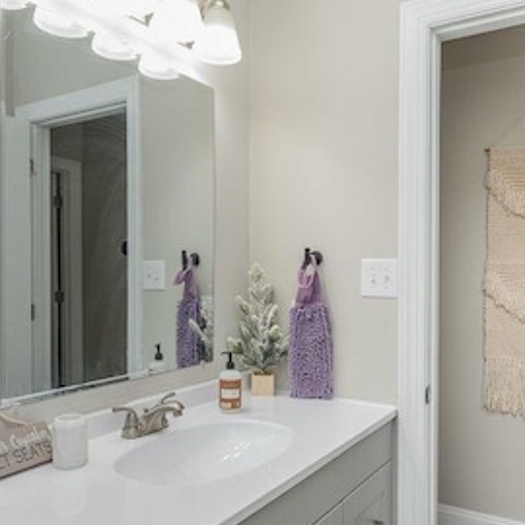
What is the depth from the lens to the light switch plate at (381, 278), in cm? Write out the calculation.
Edges: (379, 258), (379, 298)
Real size across the line of sight ≈ 12.3 cm
Size in the image = 298 - 258 = 40 px
Focal length ≈ 560 px
Depth = focal length · real size / size in the image = 560 · 12.3 / 40 = 172.2 cm
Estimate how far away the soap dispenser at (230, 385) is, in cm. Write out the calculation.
Edges: (230, 351), (230, 411)
Real size across the line of sight ≈ 17.7 cm
Size in the image = 411 - 351 = 60 px
Depth = focal length · real size / size in the image = 560 · 17.7 / 60 = 165.2 cm
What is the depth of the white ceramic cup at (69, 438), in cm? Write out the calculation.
Edges: (69, 413), (69, 470)
Real size across the line of sight ≈ 11.9 cm
Size in the image = 470 - 413 = 57 px
Depth = focal length · real size / size in the image = 560 · 11.9 / 57 = 116.9 cm
